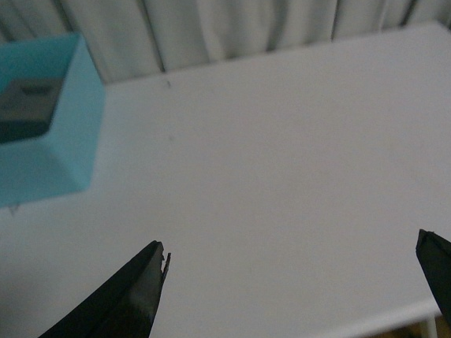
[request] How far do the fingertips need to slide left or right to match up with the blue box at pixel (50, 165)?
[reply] 23.8 centimetres left to line up with the blue box at pixel (50, 165).
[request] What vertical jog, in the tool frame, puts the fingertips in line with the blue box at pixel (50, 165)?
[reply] The TCP, moving up or down in the end effector's frame to center on the blue box at pixel (50, 165), needs to go 10.0 centimetres down.
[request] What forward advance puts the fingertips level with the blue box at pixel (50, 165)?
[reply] Approx. 23.5 centimetres.
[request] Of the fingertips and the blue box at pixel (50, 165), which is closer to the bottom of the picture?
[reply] The fingertips are closer to the bottom edge than the blue box at pixel (50, 165).
